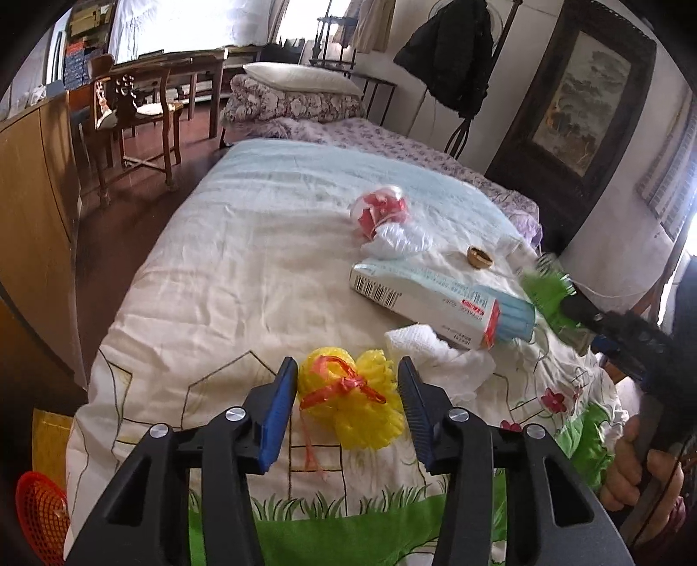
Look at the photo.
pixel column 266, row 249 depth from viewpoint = 0.20 m
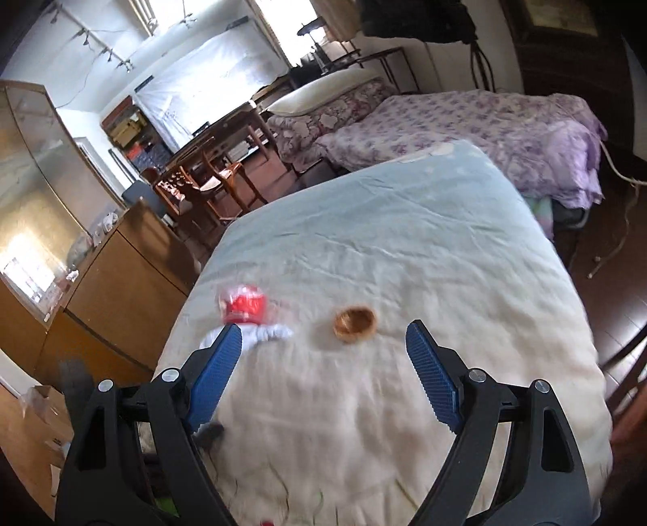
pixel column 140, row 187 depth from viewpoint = 2.15 m
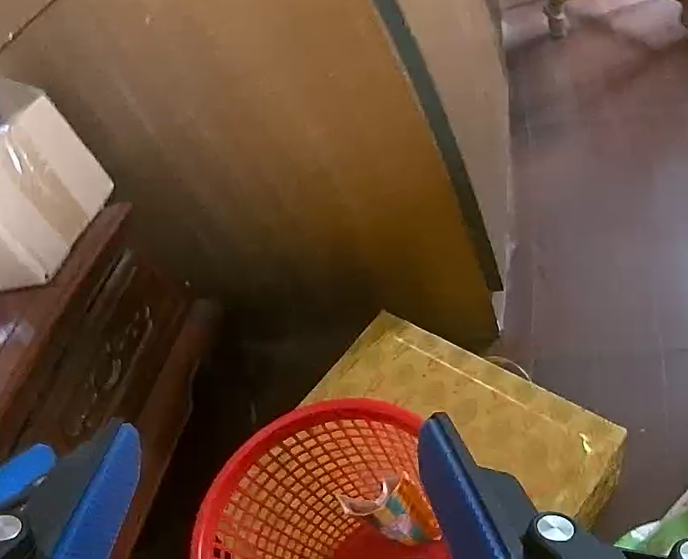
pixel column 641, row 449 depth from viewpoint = 0.56 m
